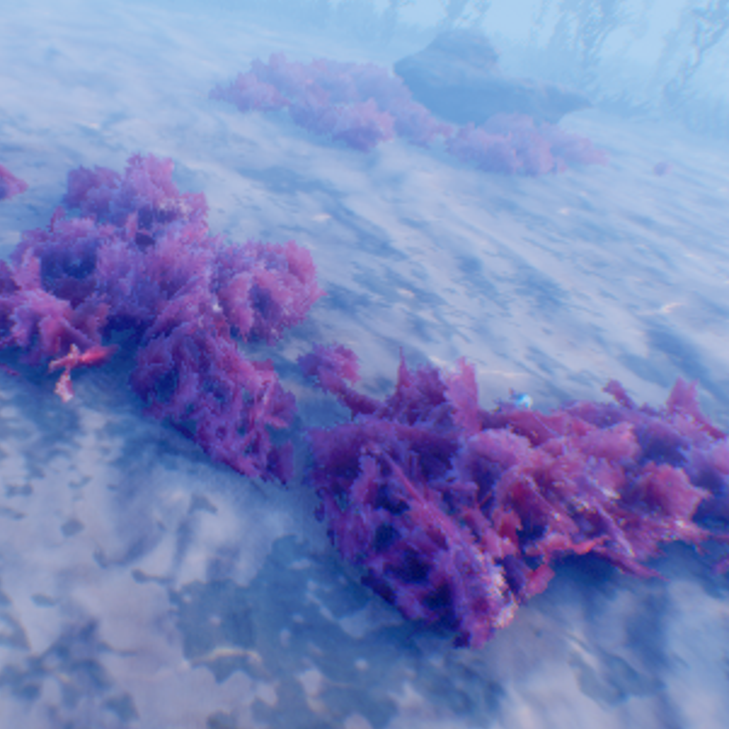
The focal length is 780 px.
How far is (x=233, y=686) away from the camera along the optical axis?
3455mm

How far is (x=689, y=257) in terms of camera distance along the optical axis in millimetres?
11732

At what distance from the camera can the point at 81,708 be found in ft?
10.2

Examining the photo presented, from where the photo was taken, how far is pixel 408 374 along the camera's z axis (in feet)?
18.6

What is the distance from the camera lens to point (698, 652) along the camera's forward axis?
182 inches

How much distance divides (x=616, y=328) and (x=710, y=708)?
15.7 feet

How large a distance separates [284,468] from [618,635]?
1.94 metres

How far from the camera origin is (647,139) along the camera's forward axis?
21.3 m

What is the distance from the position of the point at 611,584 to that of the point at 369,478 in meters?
1.49

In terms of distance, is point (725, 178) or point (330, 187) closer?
point (330, 187)

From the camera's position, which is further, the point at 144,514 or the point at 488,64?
the point at 488,64

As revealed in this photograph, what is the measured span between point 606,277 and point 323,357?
5244mm

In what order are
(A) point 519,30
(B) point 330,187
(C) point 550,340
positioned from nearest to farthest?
(C) point 550,340
(B) point 330,187
(A) point 519,30

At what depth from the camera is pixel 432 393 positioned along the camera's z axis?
5.24m

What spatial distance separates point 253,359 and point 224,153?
227 inches

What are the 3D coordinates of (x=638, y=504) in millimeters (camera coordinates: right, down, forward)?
(1597, 820, 5257)

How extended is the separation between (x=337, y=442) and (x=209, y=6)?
28.1 meters

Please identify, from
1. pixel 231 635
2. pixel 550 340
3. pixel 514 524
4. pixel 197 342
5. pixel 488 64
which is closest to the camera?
pixel 231 635

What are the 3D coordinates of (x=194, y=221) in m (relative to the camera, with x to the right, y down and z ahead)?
(-1.38, -1.16, 6.01)

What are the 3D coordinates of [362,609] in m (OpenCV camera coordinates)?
(-0.05, 1.21, 4.09)

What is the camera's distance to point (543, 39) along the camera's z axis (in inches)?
2076

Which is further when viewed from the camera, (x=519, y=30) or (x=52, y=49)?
(x=519, y=30)

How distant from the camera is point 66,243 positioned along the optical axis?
6.07 metres
